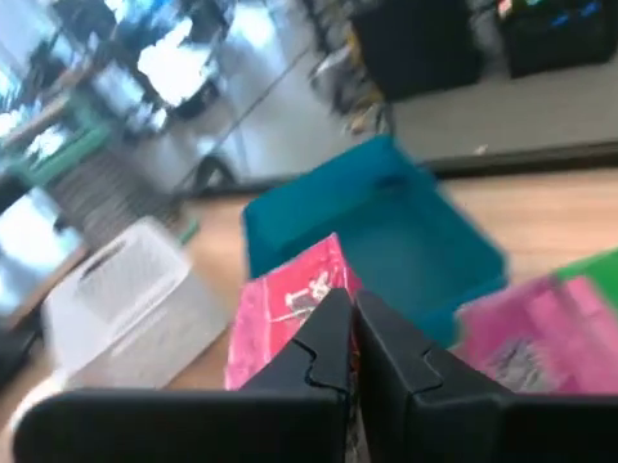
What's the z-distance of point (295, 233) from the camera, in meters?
about 0.507 m

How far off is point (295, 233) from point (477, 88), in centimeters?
about 210.9 cm

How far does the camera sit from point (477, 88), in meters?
about 2.235 m

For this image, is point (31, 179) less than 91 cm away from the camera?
yes

